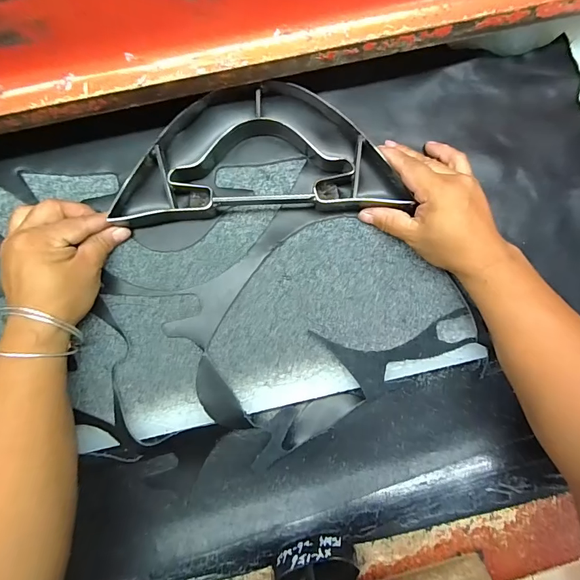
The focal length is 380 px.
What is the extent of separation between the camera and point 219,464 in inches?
15.18

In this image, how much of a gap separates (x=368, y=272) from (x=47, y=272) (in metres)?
0.28

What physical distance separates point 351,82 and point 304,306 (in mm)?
229

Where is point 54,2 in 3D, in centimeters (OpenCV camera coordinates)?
(-15.3, -18.8, 25.6)

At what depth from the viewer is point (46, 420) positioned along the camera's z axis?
299 mm

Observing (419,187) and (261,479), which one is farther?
(261,479)

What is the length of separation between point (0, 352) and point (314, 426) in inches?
10.83

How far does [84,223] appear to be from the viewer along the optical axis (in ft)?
1.10

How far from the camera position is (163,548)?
0.37m

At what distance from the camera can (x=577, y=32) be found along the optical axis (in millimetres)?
379

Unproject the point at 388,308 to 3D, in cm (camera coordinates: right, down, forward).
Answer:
(9.8, 1.8, 36.5)

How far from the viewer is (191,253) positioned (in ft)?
1.22

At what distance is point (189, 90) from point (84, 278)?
18.5cm

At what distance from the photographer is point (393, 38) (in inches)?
12.64

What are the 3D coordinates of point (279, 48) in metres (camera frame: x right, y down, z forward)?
(-0.008, -0.199, 0.313)

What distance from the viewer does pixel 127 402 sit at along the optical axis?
35.8cm

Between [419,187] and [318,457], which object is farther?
[318,457]

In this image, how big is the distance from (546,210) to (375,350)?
0.752 feet

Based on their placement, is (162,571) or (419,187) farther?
(162,571)

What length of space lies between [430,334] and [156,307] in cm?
26.4

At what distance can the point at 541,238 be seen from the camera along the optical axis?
37.2 centimetres
